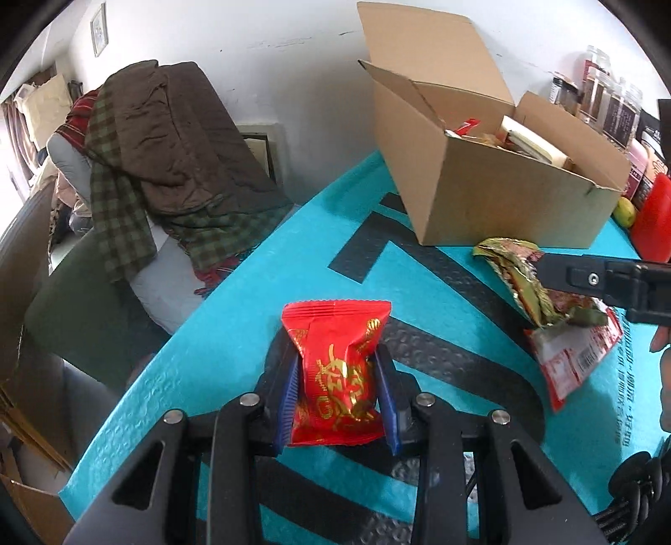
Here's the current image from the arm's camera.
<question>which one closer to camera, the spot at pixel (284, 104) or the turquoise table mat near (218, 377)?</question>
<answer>The turquoise table mat near (218, 377).</answer>
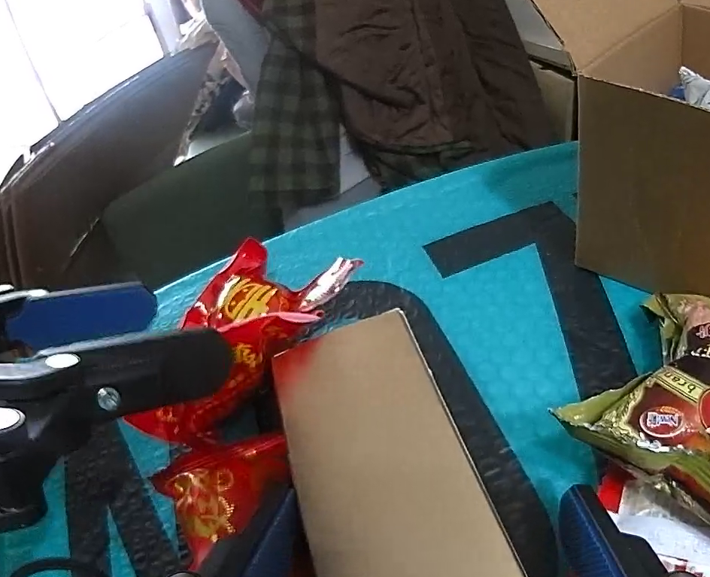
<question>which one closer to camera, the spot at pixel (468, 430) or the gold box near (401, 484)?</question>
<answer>The gold box near (401, 484).</answer>
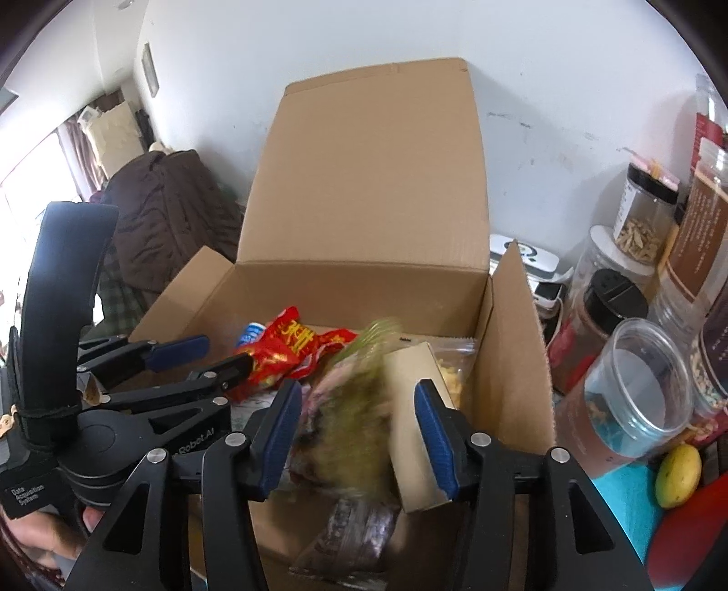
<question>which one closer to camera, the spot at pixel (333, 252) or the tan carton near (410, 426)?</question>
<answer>The tan carton near (410, 426).</answer>
